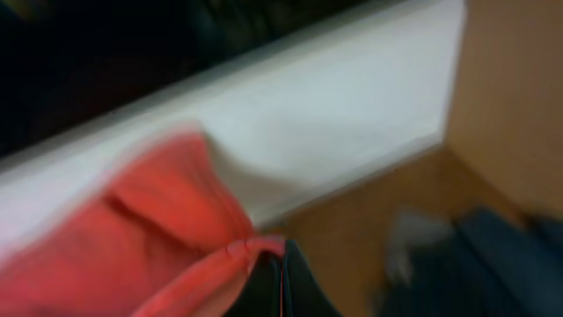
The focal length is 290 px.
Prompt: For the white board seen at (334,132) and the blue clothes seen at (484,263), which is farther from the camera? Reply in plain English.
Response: The white board is deeper.

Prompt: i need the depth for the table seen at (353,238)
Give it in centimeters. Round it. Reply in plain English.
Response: Roughly 63 cm.

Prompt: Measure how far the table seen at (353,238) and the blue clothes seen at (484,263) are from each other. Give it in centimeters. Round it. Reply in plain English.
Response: About 24 cm apart.

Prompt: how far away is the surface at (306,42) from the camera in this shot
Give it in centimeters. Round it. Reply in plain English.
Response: 49 cm or so.

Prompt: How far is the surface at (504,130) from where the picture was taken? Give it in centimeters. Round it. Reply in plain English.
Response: That's 54 cm.

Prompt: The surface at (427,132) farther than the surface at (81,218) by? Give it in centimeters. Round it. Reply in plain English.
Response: Around 21 cm deeper.

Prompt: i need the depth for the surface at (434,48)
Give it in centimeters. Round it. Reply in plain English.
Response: Approximately 56 cm.

